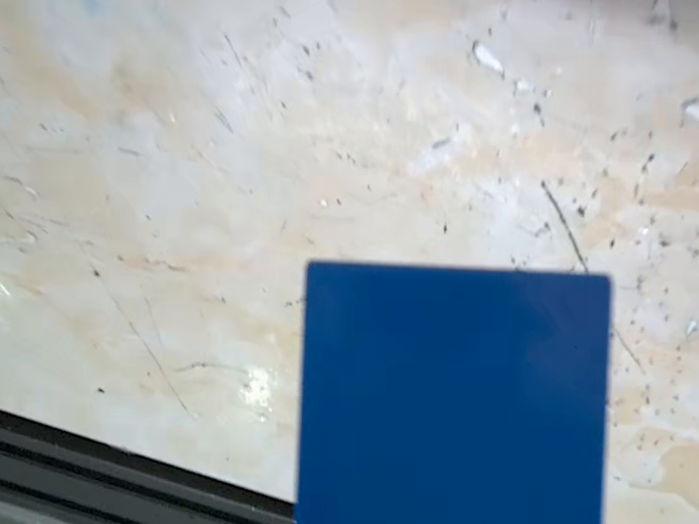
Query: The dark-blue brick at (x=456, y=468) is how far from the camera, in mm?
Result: About 67 millimeters
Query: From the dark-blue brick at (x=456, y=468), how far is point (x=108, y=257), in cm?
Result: About 18.5 centimeters
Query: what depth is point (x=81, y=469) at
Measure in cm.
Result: About 30.9 centimeters
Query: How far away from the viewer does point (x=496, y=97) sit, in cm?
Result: About 16.0 centimeters
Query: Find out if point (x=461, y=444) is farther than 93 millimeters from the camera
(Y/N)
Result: N
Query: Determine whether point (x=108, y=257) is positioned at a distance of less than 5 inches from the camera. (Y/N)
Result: N
